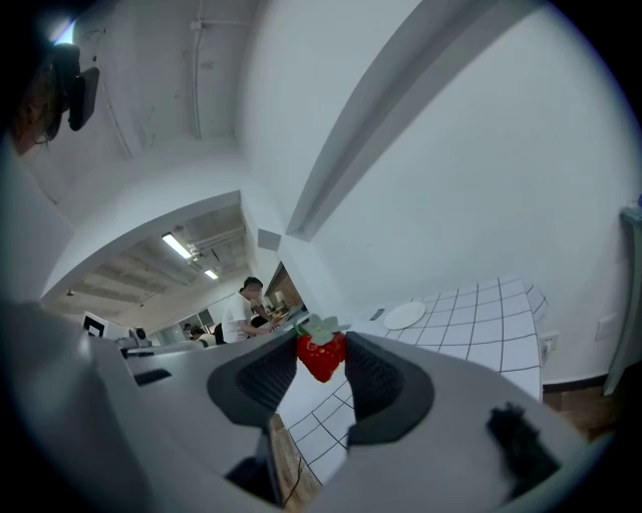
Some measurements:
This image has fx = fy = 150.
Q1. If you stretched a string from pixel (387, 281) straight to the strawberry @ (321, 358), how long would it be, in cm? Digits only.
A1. 75.1

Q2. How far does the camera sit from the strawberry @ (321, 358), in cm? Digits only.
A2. 9.5

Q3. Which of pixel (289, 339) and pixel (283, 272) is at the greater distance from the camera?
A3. pixel (283, 272)

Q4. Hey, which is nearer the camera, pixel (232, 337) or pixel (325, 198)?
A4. pixel (325, 198)

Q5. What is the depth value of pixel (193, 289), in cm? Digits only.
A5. 425.7

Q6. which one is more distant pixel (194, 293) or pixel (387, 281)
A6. pixel (194, 293)

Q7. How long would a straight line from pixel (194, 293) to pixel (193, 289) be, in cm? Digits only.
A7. 14.7

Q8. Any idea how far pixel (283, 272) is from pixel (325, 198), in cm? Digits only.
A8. 168.4

